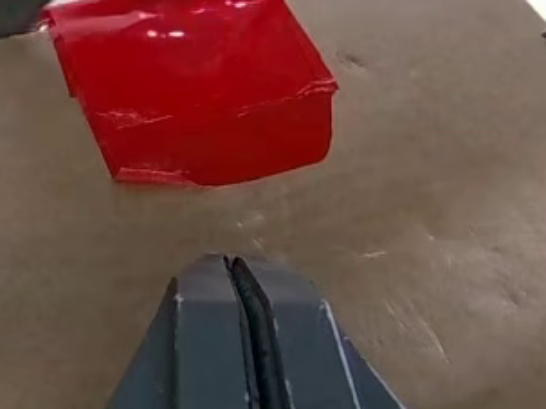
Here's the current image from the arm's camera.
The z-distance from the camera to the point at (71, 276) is 0.104 meters.
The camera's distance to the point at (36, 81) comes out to 0.126 meters.
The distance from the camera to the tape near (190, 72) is 0.129 meters.
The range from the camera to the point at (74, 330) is 0.098 meters.
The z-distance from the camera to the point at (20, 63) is 0.128 meters.
